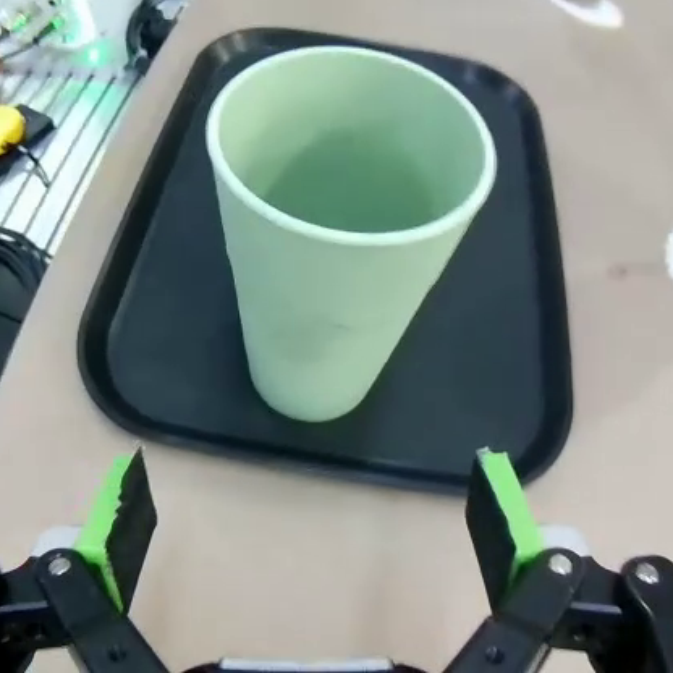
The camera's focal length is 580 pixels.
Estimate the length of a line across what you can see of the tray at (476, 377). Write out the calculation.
True size ≈ 26.1 cm
Edges: (124, 218), (563, 296)
Size in the image = √((563 - 124)² + (296 - 218)²) = 446 px
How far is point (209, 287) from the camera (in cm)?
32.4
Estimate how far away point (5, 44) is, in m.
0.617
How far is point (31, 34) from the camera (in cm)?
61.7
